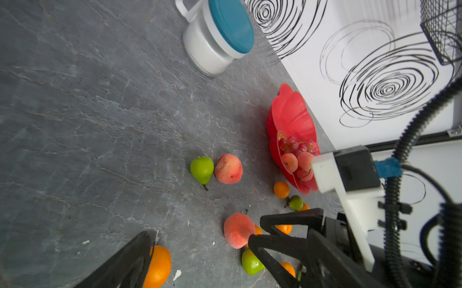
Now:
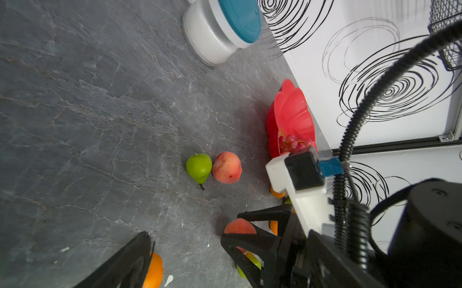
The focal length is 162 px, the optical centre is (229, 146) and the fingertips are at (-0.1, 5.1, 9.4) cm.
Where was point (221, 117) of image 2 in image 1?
[222, 122]
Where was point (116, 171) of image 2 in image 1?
[128, 173]
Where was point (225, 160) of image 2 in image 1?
[226, 162]
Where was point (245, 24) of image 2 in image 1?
[238, 37]
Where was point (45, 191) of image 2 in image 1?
[70, 191]
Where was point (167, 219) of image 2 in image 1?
[174, 217]
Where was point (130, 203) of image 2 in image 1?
[140, 202]
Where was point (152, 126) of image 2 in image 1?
[158, 132]
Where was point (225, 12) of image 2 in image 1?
[219, 28]
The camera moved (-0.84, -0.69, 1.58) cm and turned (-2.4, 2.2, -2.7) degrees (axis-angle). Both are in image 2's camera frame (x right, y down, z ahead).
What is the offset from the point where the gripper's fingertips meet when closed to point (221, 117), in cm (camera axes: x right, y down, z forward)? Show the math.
Same point in image 1: (222, 122)
Lens distortion: small
With the camera's turn undone = (222, 122) rotated by (2.4, -2.2, 2.7) degrees = (217, 115)
Parallax in x = 217 − 221 = -4 px, too small to triangulate
Estimated depth ≈ 26.3 cm
Right of the camera ≈ -1.3 cm
Down from the camera ≈ -4.4 cm
Offset = (right, down, depth) − fingertips = (-1.3, -4.4, 26.3) − (-0.1, 5.1, 9.4) = (-1.2, -9.5, 16.9) cm
Between the fingers? no
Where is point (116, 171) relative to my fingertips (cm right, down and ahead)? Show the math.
Same point in image 1: (128, 173)
Lens distortion: small
With the camera's turn undone = (128, 173) rotated by (2.4, -2.2, 2.7) degrees = (119, 162)
Parallax in y = 162 − 171 = -9 px, too small to triangulate
Estimated depth ≈ 15.0 cm
Right of the camera = (x − centre x) × depth / focal length = (116 − 229) × 15.0 / 162 = -10.5 cm
Down from the camera = (y − centre y) × depth / focal length = (171 − 146) × 15.0 / 162 = 2.3 cm
Offset = (right, down, depth) − fingertips = (-10.5, 2.3, 15.0) − (-0.1, 5.1, 9.4) = (-10.4, -2.8, 5.6) cm
Between the fingers? no
